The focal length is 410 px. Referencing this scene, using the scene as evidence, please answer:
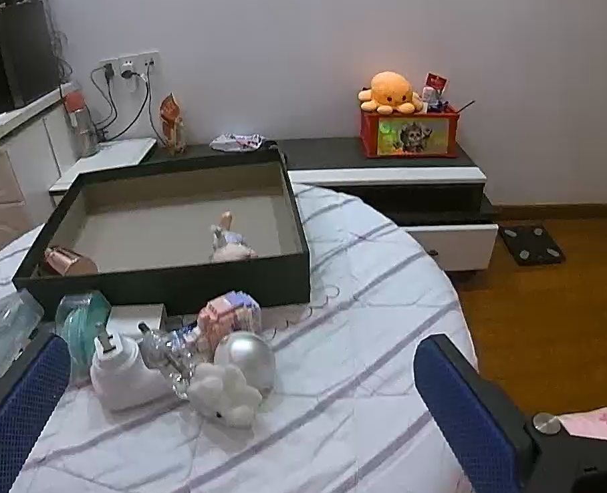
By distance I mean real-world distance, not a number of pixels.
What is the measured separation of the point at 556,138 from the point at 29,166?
2.099m

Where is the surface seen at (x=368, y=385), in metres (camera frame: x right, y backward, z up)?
(0.050, -0.294, -0.103)

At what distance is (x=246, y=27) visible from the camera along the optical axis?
130.8 cm

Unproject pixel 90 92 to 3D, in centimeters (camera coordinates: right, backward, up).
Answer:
(-82.8, -139.0, 61.0)

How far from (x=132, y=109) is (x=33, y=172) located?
1.589 feet

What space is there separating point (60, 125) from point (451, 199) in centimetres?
140.3

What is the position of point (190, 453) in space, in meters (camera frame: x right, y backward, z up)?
(-0.071, -0.247, -0.141)

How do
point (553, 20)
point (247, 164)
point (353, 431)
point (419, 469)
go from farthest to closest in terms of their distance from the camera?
1. point (553, 20)
2. point (247, 164)
3. point (353, 431)
4. point (419, 469)

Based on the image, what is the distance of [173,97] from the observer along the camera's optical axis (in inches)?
54.18

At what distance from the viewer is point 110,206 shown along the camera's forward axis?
1.709ft

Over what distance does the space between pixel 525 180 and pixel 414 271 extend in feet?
5.218

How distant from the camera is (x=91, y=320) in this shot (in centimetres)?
30.2

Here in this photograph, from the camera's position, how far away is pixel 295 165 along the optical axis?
1.338m

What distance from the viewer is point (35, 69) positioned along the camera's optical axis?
1135 millimetres

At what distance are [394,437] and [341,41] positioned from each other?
4.565 ft

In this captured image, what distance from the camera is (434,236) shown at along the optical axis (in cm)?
129.5

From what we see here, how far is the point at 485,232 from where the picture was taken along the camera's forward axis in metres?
1.294

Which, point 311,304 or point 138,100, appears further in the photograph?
point 138,100

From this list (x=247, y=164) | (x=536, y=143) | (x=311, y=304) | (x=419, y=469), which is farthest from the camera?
(x=536, y=143)

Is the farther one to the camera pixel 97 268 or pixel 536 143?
pixel 536 143

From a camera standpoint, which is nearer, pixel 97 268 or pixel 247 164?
pixel 97 268

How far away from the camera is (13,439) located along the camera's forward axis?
6.5cm

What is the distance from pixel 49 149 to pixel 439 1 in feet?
4.970
